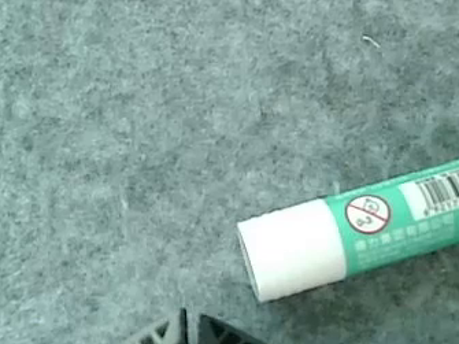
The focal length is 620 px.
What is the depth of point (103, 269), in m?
0.156
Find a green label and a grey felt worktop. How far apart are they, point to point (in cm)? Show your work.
Green label: pixel (415, 214), depth ~ 13.9 cm
Grey felt worktop: pixel (7, 106), depth ~ 16.7 cm
Difference across the image ~ 10.6 cm
Depth difference = 16.7 - 13.9 = 2.8 cm
Distance = sqrt(difference across the image**2 + depth difference**2) = sqrt(10.6**2 + 2.8**2) = 11.0 cm
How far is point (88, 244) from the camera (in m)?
0.157
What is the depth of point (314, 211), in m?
0.140
